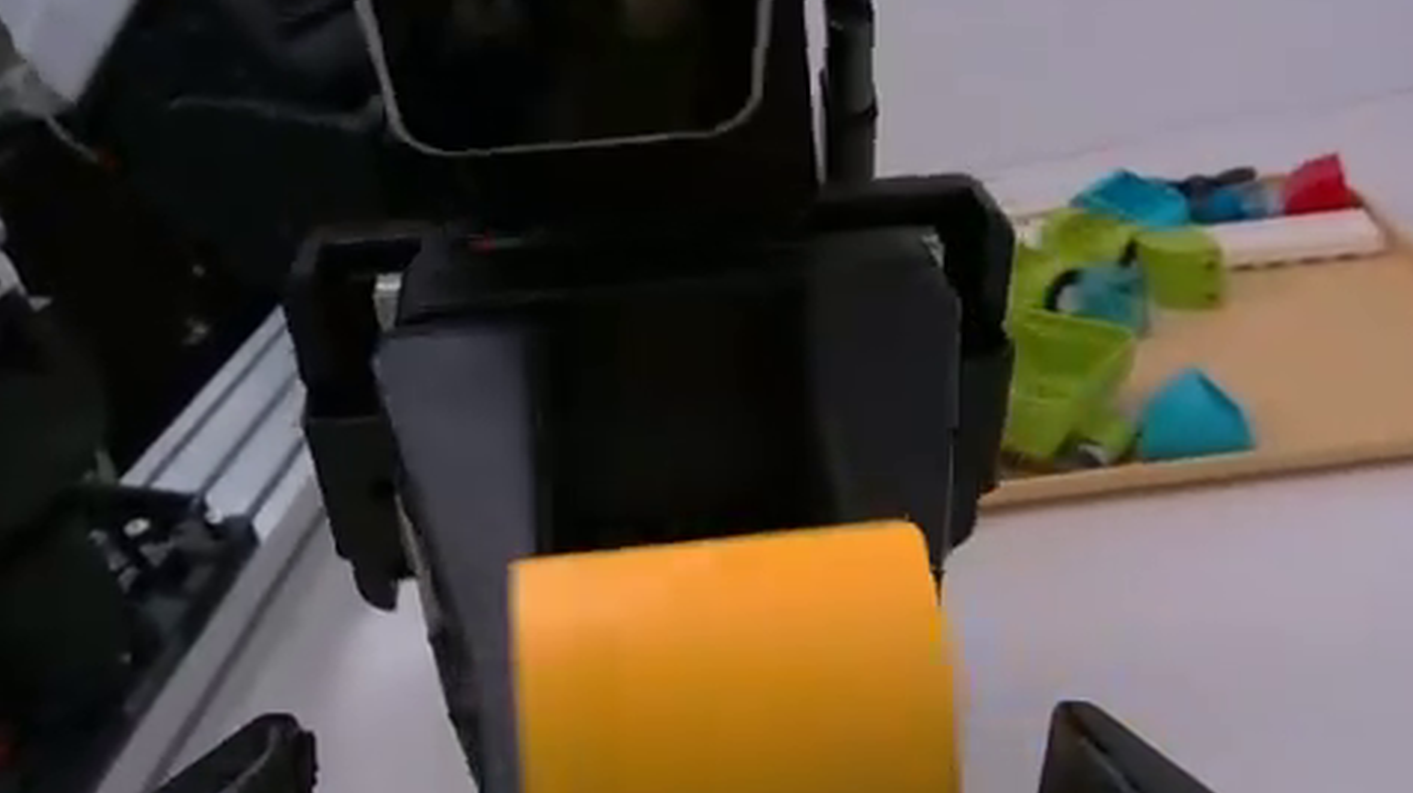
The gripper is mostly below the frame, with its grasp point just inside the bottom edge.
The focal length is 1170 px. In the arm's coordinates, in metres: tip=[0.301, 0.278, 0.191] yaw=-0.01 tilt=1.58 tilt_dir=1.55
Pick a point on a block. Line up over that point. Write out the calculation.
Block: at (734, 735)
Going straight down, the gripper lands at: (680, 773)
Error right in the image ≈ 0.007 m
Error up in the image ≈ -0.008 m, after correcting for the viewing angle (in raw pixels, the point is above the landing spot)
Image right, in the arm's axes = (cos(yaw), sin(yaw)) = (cos(-0.01), sin(-0.01)) = (1.000, -0.010)
Image up, in the arm's axes = (-sin(yaw), cos(yaw)) = (0.010, 1.000)
Move = error right · image right + error up · image up = 0.007 · (1.000, -0.010) + (-0.008) · (0.010, 1.000) = (0.007, -0.008) m
Target = tip + move = (0.301, 0.278) + (0.007, -0.008) = (0.308, 0.270) m
Length of the move = √(0.007² + (-0.008)²) = 0.011 m
Lined up to begin with (within 0.02 m)? 0.011 < 0.02, so yes
